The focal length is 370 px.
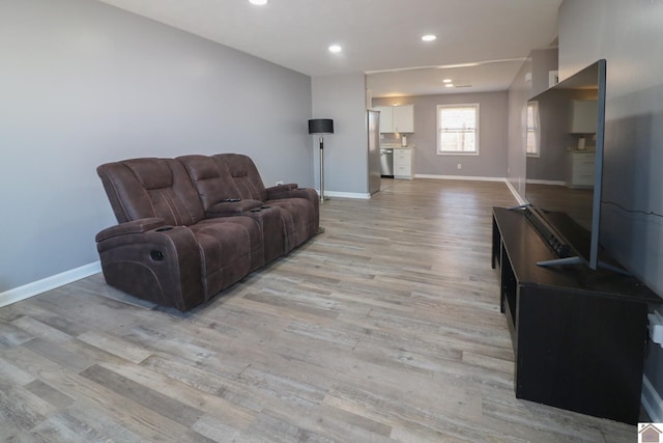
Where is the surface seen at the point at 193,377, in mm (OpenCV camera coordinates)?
(-675, 758, 1787)

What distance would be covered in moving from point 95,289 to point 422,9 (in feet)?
12.1

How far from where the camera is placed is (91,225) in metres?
3.20

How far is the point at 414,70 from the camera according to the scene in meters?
6.18

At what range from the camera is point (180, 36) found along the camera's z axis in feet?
12.8

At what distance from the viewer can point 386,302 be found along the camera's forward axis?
2578 millimetres

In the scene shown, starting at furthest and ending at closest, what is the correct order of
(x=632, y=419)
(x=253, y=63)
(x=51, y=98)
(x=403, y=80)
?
1. (x=403, y=80)
2. (x=253, y=63)
3. (x=51, y=98)
4. (x=632, y=419)

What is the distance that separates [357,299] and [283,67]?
14.8 ft

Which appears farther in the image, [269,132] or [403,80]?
[403,80]

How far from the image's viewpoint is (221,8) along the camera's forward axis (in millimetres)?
3309

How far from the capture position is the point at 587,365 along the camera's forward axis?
1463 millimetres

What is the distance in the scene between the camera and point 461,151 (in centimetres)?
963

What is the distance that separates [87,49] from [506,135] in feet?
28.6

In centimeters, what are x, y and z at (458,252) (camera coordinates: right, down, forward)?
(126, 31, 363)

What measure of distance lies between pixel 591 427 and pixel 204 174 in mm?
3328

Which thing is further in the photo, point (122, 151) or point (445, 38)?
point (445, 38)

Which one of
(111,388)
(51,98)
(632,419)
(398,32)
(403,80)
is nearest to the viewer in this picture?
(632,419)

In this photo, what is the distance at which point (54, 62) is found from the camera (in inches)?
112

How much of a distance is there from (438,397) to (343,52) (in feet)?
14.8

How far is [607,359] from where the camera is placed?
4.71 feet

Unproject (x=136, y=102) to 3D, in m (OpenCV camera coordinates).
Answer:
(-1.85, -1.13, 3.47)

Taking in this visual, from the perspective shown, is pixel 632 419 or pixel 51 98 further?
pixel 51 98

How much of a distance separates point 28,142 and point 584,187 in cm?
355
